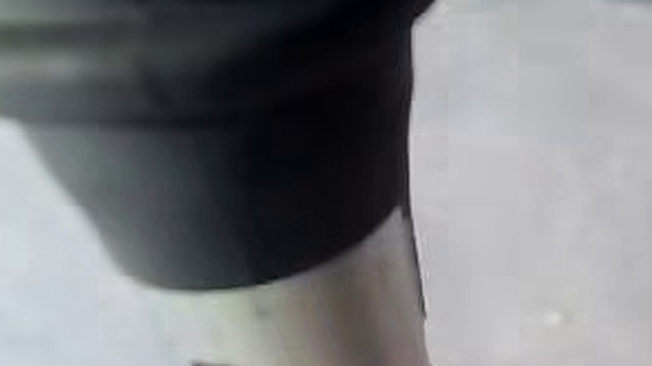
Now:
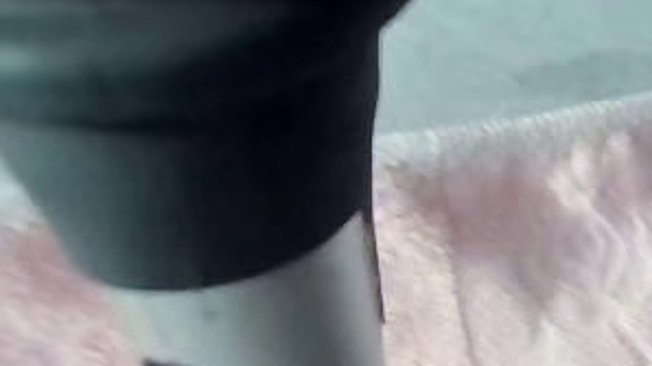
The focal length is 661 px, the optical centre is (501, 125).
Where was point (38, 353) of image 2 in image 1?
hidden
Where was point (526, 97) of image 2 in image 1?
out of view
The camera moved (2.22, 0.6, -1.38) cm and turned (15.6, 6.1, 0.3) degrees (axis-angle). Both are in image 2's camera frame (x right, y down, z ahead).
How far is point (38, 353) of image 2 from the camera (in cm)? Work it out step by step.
Same point in image 1: hidden, so can't triangulate
Estimated depth ≈ 17.7 cm
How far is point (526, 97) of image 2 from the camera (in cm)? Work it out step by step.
Same point in image 1: out of view, so can't triangulate
Estimated depth ≈ 24.8 cm
